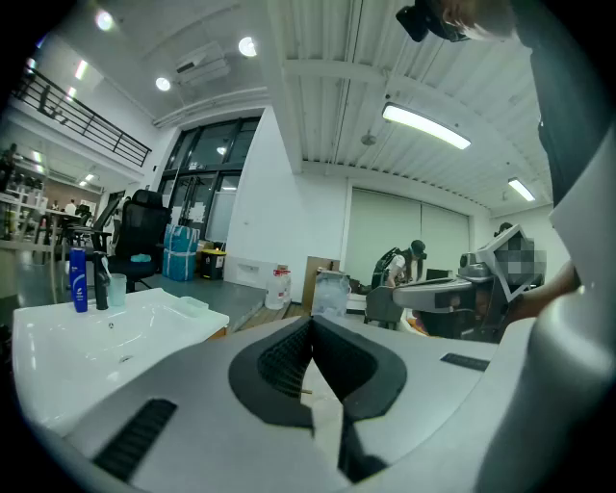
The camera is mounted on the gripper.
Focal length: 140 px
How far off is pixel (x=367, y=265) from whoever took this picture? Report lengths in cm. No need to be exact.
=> Roughly 274 centimetres
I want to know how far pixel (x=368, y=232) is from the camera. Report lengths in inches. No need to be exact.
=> Roughly 109 inches
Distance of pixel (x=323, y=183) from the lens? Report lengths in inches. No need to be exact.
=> Roughly 110 inches
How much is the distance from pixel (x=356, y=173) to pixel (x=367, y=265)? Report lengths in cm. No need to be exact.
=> Roughly 186 centimetres
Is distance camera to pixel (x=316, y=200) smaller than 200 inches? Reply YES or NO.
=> YES
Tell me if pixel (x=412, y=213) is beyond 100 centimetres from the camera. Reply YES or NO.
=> YES
